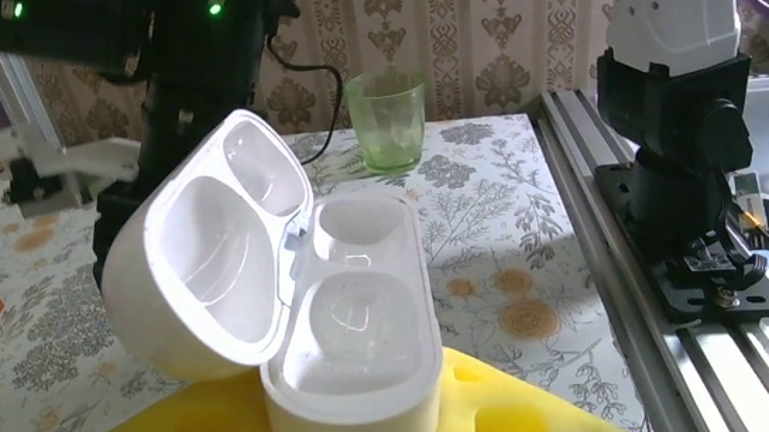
Can you estimate how wide the green cup at pixel <384, 100> actually is? (in inches)
Answer: 2.9
Which object, the lid at pixel <219, 225> or the green cup at pixel <384, 100>, has more distance to the camera?
Answer: green cup
Whats the length of the green cup at pixel <384, 100>
(in inches)
Answer: 4.4
